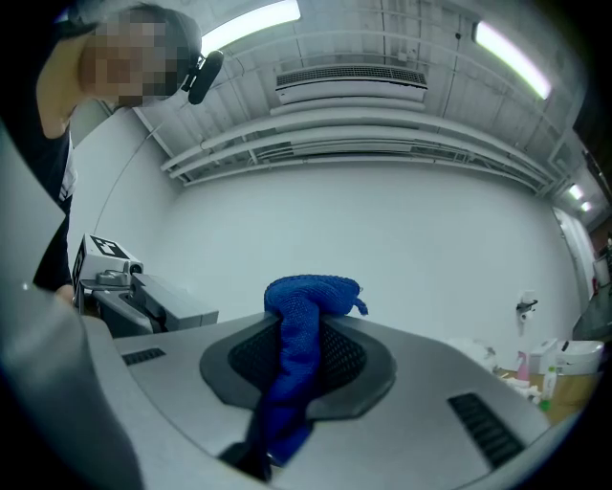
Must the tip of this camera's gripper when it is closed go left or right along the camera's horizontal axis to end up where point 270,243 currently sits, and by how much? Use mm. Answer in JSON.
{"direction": "left", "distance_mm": 248}

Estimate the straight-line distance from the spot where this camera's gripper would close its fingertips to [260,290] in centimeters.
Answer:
90.6

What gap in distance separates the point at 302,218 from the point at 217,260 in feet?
2.621

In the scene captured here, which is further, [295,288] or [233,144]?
[233,144]

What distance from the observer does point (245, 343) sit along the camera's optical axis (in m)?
0.060

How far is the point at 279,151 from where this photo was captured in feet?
4.641

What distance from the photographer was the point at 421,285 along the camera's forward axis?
2.381 feet

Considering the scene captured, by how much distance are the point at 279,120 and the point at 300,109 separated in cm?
20.7

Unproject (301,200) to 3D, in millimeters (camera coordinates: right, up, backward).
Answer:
(-15, 359, -1224)

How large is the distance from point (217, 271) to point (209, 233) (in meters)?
0.455

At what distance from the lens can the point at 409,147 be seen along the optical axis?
43.80 inches

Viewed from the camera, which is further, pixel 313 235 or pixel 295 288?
pixel 313 235

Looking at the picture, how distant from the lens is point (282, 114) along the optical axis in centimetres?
103.8

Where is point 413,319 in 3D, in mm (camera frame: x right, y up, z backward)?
(629, -442, -650)

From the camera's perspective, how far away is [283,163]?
1404 millimetres

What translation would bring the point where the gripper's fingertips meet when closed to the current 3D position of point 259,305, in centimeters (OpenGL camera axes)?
(-27.8, -36.3, -76.7)

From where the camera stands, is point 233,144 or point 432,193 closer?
point 432,193

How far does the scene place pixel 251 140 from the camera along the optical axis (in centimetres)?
127.6

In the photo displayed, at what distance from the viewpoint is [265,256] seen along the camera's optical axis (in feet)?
3.409

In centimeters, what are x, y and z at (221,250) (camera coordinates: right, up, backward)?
(-71.3, -7.3, -115.7)

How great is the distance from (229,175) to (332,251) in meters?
1.667

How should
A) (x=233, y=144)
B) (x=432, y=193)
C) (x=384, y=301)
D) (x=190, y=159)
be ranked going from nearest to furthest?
(x=384, y=301), (x=432, y=193), (x=233, y=144), (x=190, y=159)

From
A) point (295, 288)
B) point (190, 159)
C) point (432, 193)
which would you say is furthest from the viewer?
point (190, 159)

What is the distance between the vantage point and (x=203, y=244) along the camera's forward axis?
4.068 feet

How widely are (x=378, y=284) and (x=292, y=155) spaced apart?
1.496m

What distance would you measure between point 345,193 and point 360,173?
1.028 feet

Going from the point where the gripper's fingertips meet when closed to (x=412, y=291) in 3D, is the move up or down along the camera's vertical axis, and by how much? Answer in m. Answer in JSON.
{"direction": "down", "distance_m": 0.246}
